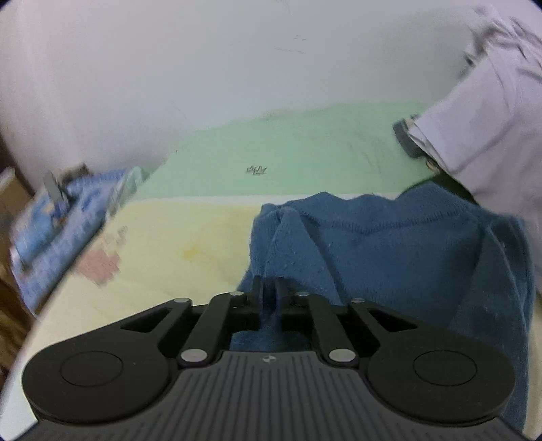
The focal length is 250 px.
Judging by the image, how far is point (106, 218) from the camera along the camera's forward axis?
0.464 m

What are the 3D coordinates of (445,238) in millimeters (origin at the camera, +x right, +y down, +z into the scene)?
(124, 11, 149)

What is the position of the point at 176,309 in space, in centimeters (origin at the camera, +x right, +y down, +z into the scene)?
(-3.4, 3.0, 8.1)

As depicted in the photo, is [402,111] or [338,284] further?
[402,111]

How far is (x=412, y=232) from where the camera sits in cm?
16.7

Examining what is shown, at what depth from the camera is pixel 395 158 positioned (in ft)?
0.871

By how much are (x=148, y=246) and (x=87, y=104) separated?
60.7 centimetres

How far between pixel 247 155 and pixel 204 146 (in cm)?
15.4

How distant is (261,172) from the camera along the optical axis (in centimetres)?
33.3

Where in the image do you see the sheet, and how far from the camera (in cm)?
[186, 244], 27.1 cm

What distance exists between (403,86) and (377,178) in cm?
20.9

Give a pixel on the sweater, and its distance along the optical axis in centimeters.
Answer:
(389, 244), 16.9 centimeters

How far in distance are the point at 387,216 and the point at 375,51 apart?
0.943ft

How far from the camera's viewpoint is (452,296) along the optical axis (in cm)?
11.9

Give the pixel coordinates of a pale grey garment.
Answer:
[481,112]

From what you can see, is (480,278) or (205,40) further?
(205,40)

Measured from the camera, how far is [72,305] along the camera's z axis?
25.7 cm

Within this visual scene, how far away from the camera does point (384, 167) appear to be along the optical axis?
0.856 ft

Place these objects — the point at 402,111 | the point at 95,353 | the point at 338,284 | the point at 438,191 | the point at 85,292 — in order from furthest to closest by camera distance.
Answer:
the point at 402,111, the point at 85,292, the point at 438,191, the point at 338,284, the point at 95,353

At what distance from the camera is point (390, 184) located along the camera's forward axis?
0.237m
